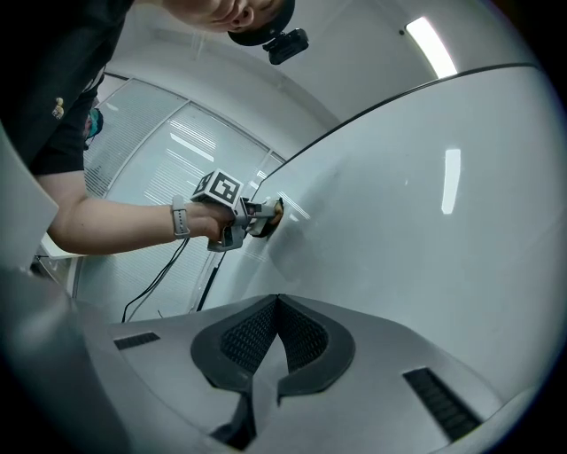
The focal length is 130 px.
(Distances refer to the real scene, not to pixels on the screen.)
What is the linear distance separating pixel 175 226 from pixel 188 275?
87.1 cm

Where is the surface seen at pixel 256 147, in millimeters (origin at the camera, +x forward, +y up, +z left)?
(1115, 716, 251)

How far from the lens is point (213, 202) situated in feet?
0.768

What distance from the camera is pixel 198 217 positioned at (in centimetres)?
22.2

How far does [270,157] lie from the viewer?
1.177 meters

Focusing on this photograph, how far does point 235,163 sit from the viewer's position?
3.376 feet

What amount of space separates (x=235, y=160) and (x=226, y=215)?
987 millimetres

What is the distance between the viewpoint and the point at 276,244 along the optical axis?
0.978 feet

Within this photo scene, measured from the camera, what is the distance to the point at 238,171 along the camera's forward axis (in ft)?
3.436

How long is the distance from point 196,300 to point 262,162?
48.90 inches

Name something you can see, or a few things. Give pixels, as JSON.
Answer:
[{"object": "whiteboard", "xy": [416, 203]}]

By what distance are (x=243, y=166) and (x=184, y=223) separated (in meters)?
1.017

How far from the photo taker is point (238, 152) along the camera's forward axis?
1.040 meters

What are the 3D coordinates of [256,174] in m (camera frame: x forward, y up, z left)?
(1.120, 0.452, 0.240)

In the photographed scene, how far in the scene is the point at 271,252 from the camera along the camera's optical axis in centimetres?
29.6
